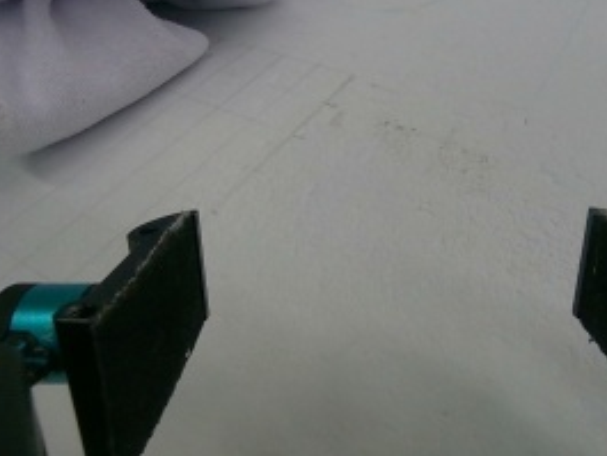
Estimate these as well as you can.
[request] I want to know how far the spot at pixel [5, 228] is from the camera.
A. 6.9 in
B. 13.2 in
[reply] A. 6.9 in
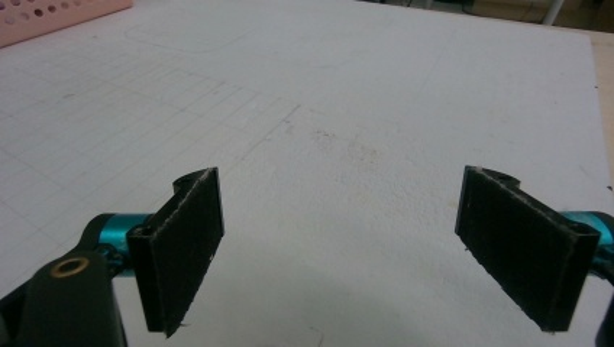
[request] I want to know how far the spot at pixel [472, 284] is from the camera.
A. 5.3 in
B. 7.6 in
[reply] A. 5.3 in
